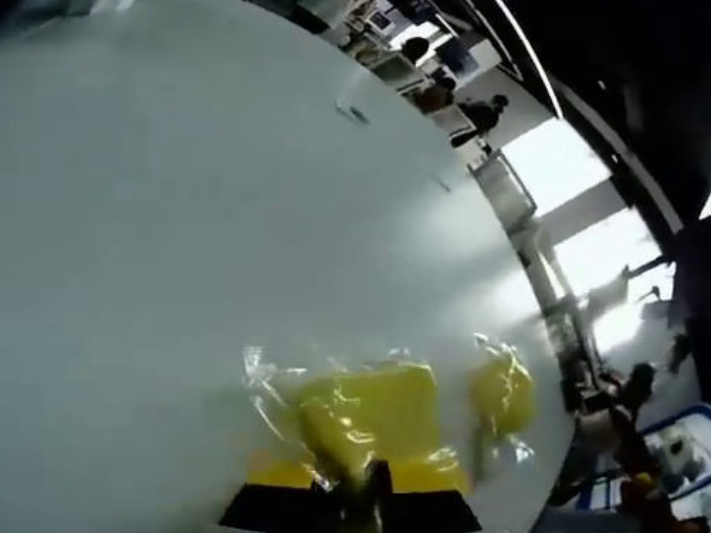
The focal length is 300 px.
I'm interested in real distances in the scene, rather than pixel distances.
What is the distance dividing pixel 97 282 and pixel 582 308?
1.062m

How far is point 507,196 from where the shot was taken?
4.424ft

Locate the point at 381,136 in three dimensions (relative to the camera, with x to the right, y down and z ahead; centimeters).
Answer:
(3.9, -20.1, 43.1)

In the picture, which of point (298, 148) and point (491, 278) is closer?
point (298, 148)

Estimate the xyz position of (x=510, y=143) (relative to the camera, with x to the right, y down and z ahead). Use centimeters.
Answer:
(262.3, -222.7, 440.2)

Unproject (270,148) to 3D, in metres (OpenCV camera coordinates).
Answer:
(-0.065, -0.094, 0.216)

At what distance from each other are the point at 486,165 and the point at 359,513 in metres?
1.443

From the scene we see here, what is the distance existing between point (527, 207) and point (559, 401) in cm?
114.7

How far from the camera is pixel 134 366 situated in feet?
0.277

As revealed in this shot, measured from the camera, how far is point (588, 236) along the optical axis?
11.106ft

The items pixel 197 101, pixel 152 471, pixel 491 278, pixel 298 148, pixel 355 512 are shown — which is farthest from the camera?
pixel 491 278

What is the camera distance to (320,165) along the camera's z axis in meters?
0.254

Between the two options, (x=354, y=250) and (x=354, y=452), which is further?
(x=354, y=250)

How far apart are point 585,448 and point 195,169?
6.303 feet

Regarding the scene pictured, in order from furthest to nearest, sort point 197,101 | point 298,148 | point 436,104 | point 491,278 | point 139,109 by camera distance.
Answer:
point 436,104
point 491,278
point 298,148
point 197,101
point 139,109

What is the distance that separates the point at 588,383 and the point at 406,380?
2.876 feet

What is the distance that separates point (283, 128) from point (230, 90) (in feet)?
0.214

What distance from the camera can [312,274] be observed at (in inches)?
7.03

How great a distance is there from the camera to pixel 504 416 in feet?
0.706

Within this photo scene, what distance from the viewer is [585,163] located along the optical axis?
3.496 m

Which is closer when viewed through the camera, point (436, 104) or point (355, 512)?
point (355, 512)

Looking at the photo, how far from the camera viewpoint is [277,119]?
247 millimetres

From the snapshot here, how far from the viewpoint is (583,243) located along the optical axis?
11.190 ft
